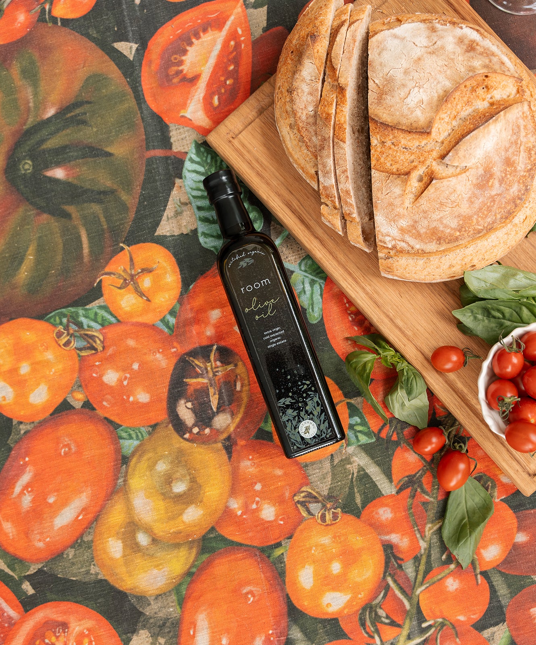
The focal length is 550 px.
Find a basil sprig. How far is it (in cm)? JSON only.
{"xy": [404, 385], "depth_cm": 53.0}
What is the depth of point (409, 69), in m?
0.449
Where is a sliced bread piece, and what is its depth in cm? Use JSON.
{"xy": [355, 133], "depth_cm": 48.3}
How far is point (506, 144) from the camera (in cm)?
44.6
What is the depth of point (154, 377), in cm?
56.1
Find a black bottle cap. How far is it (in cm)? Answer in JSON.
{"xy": [221, 185], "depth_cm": 49.4}
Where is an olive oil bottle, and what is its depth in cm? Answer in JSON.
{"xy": [271, 325], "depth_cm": 51.3}
